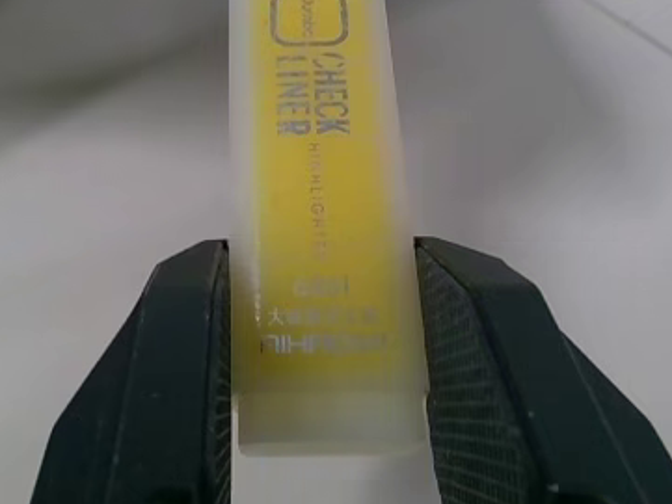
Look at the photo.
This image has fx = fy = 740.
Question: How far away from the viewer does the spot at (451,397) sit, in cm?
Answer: 8.0 centimeters

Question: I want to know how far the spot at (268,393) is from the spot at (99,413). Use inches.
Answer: 1.0 inches

